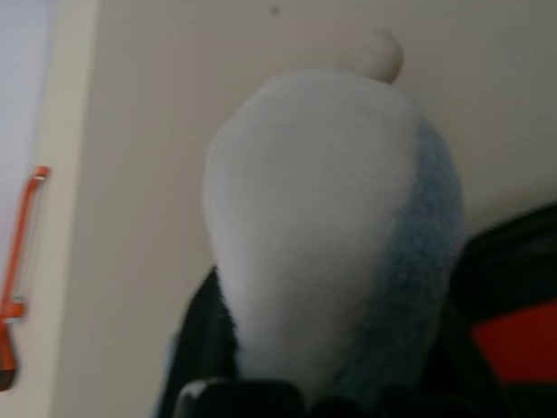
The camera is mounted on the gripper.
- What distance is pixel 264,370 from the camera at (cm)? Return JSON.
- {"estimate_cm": 5.9}
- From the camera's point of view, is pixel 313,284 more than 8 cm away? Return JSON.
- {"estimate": false}
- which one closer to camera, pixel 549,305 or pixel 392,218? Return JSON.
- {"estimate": "pixel 392,218"}
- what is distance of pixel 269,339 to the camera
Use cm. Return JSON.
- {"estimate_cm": 5.9}
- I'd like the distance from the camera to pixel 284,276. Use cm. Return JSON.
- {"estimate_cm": 6.0}
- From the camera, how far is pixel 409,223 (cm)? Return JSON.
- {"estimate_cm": 6.2}
